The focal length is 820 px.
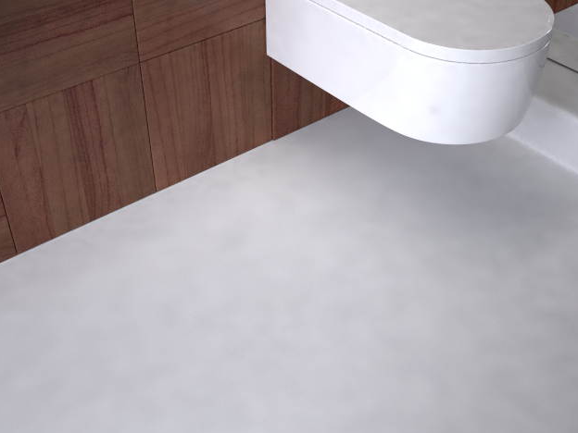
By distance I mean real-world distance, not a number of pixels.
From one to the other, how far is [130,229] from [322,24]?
1.86 ft

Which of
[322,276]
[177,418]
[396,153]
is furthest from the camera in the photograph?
[396,153]

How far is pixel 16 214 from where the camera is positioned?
156cm

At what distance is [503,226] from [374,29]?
0.51m

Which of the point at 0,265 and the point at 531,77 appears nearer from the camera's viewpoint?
the point at 531,77

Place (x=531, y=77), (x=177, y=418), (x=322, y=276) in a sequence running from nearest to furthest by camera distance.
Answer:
1. (x=177, y=418)
2. (x=531, y=77)
3. (x=322, y=276)

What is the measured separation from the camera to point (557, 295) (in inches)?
60.3

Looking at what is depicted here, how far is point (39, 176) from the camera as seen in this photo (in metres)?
1.55

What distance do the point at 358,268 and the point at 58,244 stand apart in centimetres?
60

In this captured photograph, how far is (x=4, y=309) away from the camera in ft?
4.95

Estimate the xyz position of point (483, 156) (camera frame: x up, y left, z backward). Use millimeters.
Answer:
(137, -445, -1870)

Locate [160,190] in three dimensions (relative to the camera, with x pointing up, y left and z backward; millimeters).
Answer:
(57, 277, -1774)

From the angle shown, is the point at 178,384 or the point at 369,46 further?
the point at 369,46

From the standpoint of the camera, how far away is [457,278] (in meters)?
1.57

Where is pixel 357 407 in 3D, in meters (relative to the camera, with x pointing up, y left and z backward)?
(-0.31, -0.11, -1.34)

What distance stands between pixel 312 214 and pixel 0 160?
623 mm

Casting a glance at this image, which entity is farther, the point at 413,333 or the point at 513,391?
the point at 413,333

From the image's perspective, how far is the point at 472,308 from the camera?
1.51 meters

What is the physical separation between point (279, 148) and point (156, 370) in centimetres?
68

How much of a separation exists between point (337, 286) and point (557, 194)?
21.9 inches

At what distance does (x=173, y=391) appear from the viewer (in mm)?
1365

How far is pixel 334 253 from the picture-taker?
1.62 m

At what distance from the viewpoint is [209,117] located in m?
1.76
